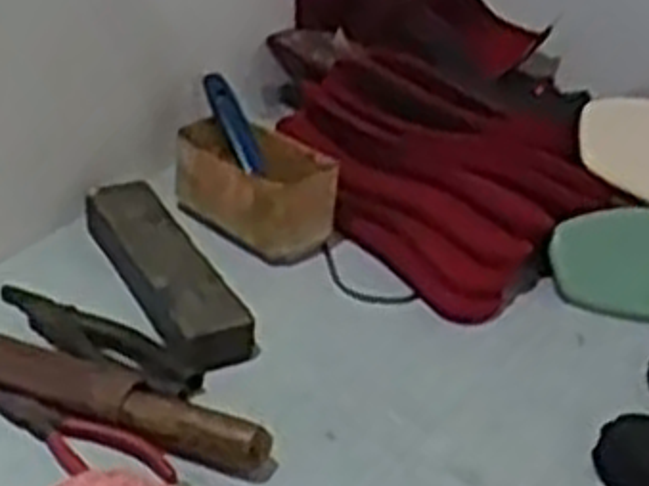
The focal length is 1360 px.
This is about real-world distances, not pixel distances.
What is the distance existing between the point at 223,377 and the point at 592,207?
30.8 cm

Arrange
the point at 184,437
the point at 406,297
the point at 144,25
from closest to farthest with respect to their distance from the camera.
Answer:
the point at 184,437, the point at 406,297, the point at 144,25

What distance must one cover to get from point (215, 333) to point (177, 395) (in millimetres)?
56

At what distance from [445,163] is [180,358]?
0.972 feet

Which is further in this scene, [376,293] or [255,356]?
[376,293]

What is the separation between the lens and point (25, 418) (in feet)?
2.75

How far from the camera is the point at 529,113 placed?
3.451ft

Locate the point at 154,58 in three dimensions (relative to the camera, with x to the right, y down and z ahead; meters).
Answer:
(-0.145, -0.158, 1.158)

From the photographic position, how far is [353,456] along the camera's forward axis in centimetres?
84.2

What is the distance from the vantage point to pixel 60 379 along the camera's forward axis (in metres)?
0.85

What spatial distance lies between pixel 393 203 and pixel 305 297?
121 mm

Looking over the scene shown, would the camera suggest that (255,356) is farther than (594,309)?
No

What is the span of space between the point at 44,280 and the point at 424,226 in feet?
0.93

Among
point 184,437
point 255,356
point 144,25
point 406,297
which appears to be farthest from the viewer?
point 144,25

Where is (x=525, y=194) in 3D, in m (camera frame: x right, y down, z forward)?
(0.145, -0.035, 1.018)

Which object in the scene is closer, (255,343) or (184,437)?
(184,437)

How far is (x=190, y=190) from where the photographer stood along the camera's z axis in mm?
1049

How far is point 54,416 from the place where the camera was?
0.83 metres

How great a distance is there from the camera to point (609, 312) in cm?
101.2

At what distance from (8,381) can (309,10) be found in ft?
1.55

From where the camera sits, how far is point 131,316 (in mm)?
938

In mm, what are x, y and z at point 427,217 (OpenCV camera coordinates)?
(76, -19, 1030)

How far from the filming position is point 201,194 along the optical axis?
1.04 m
